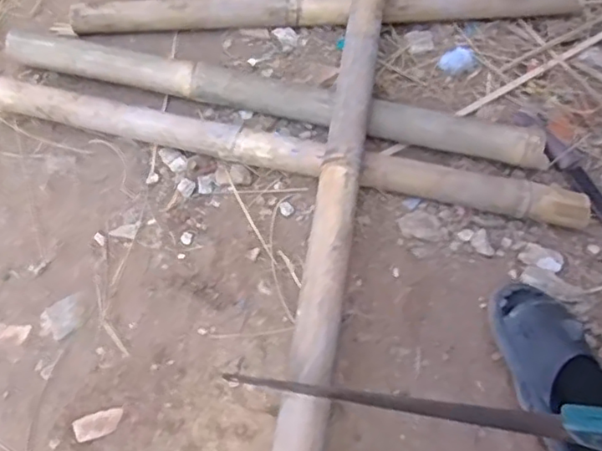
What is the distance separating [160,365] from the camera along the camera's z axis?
83.3 centimetres

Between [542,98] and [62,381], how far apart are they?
0.907 m

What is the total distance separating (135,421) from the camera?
797 millimetres

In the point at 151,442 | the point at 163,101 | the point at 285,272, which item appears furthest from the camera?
the point at 163,101

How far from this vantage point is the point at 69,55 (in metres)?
0.999

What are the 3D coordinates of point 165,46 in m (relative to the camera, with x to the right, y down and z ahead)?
(-0.253, -0.336, 1.088)

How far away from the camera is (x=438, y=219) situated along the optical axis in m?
0.946

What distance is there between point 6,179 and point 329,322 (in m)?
0.590

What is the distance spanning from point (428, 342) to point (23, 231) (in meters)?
0.636

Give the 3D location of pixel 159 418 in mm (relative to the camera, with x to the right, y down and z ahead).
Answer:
(-188, 254, 800)

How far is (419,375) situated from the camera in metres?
0.858

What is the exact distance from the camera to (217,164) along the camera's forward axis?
96.0cm

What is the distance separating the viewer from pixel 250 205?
947 mm

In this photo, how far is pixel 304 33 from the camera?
1.104 metres

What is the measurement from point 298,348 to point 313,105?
0.433 metres

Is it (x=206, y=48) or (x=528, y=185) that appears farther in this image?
(x=206, y=48)

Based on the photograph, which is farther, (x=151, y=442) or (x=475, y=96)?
(x=475, y=96)

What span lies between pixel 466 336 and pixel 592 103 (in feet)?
1.617

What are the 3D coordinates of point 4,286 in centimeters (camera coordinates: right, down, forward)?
(-43.3, 8.9, 86.5)

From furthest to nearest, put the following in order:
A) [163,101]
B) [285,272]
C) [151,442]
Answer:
1. [163,101]
2. [285,272]
3. [151,442]

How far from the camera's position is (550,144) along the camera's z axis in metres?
1.028

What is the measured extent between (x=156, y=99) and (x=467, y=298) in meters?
0.626
